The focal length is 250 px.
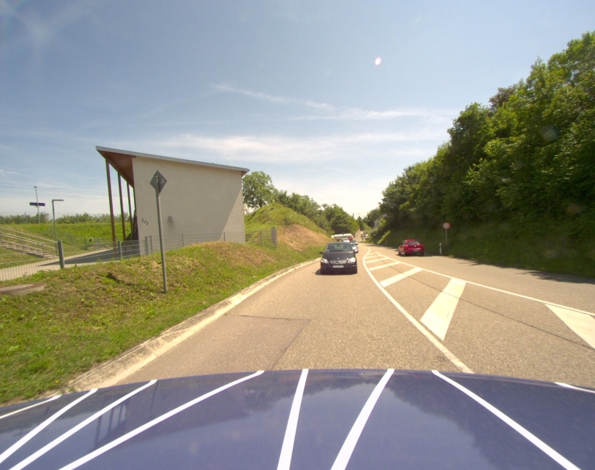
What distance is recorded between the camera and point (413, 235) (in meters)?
39.2

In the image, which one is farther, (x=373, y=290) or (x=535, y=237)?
(x=535, y=237)

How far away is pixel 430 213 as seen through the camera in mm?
30577

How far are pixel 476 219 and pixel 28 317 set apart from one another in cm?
2728

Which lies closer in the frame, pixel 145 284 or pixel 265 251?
pixel 145 284

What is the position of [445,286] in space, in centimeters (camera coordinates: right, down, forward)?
(546, 190, 911)

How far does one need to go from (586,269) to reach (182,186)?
69.2ft

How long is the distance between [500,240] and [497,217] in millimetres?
3792

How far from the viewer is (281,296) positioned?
26.4 ft

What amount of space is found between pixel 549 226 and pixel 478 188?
850cm

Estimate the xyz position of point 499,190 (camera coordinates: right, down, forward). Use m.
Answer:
(15.49, -3.40, 19.05)

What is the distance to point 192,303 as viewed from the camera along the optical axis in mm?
6496

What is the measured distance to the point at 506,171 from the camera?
19245 millimetres

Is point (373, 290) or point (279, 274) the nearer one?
point (373, 290)

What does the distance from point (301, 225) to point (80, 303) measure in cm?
3038

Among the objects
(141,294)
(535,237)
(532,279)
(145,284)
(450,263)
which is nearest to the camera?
(141,294)

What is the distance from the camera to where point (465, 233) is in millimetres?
22932

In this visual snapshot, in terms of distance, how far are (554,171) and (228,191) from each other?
1907 cm

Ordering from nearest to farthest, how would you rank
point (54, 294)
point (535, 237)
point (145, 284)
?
point (54, 294), point (145, 284), point (535, 237)

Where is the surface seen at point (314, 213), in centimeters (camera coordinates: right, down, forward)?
(514, -632, 7412)

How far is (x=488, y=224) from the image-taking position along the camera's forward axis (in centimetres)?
2084

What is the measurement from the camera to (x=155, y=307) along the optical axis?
234 inches

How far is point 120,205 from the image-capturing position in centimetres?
1886
